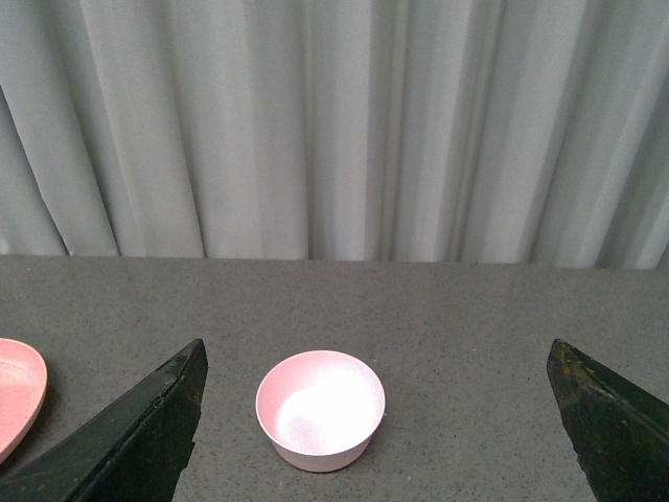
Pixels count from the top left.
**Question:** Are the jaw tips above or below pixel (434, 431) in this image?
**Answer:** Above

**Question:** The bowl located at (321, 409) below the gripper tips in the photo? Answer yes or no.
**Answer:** Yes

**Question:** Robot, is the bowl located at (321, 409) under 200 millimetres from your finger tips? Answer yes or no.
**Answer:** No

